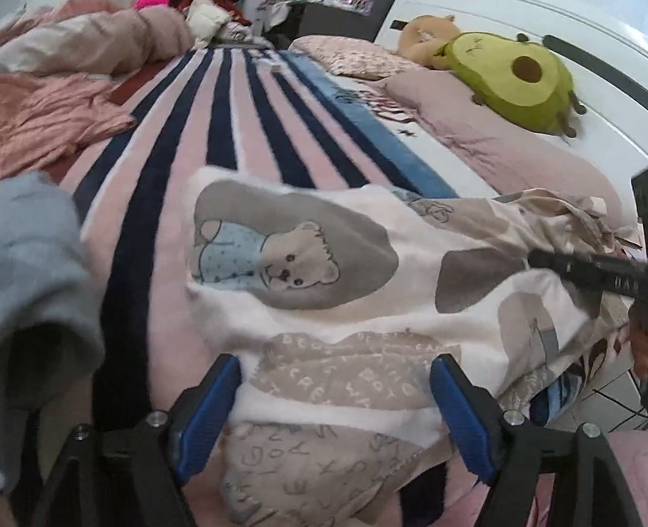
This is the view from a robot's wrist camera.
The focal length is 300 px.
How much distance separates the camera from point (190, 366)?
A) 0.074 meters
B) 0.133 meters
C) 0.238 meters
B
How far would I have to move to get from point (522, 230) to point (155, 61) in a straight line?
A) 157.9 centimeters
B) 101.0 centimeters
B
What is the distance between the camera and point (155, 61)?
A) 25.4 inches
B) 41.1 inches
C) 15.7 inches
A
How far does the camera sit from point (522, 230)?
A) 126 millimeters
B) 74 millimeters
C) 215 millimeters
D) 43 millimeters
C
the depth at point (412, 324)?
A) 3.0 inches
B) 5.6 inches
B
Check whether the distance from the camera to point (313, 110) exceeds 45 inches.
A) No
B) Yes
A
